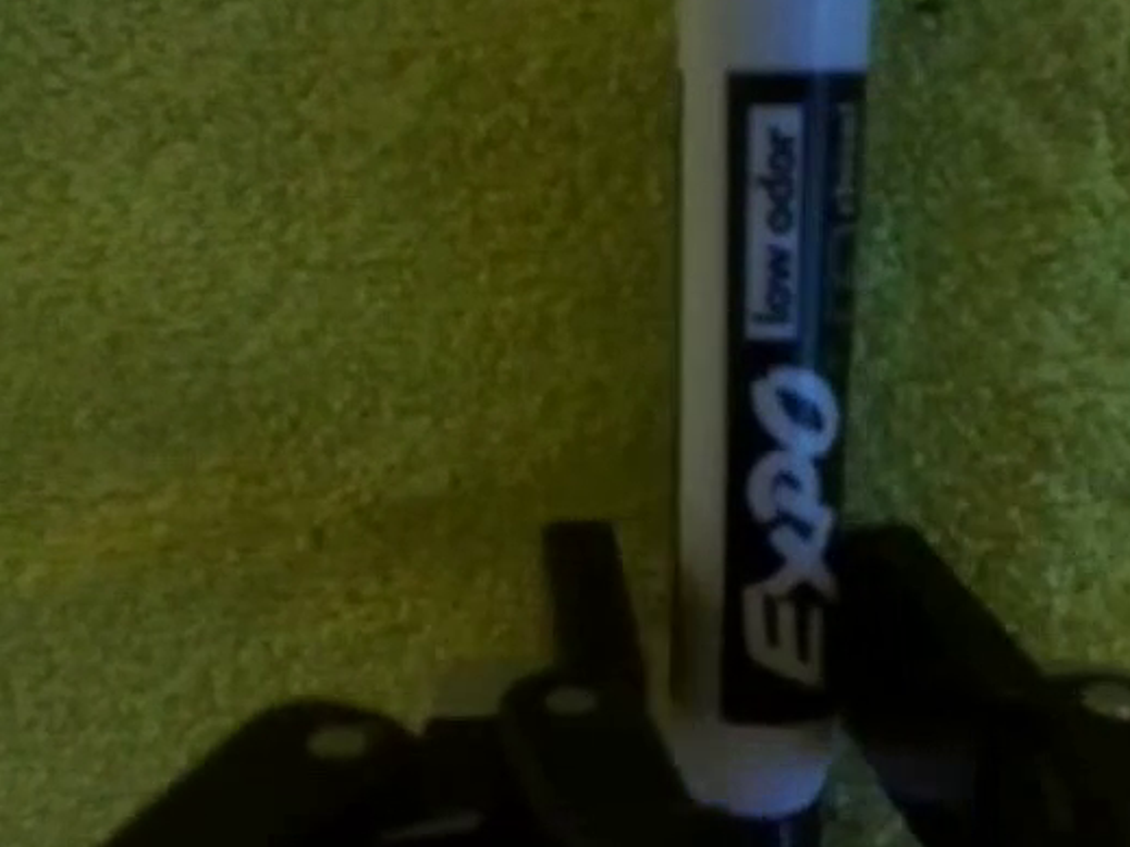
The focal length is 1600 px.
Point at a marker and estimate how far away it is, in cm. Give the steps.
Position in the image: (776, 249)
Opposite edges: (677, 400), (843, 407)
Apparent size = √((843 − 677)² + (407 − 400)²) = 166 px
Physical size ≈ 1.6 cm
Depth = focal length × physical size ÷ apparent size = 1600 × 1.6 ÷ 166 = 15.4 cm
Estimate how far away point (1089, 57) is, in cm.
15.5
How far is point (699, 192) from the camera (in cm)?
15.5
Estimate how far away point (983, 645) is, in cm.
14.0
